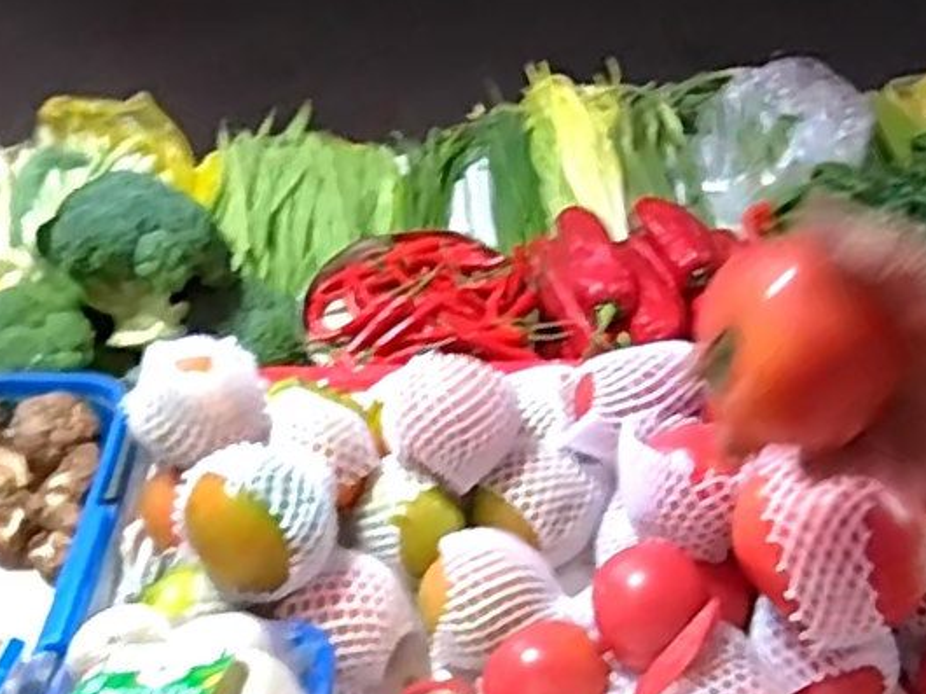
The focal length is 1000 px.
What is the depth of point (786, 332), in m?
0.319
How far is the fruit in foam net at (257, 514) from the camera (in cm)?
52.3
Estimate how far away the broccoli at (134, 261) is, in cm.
75.9
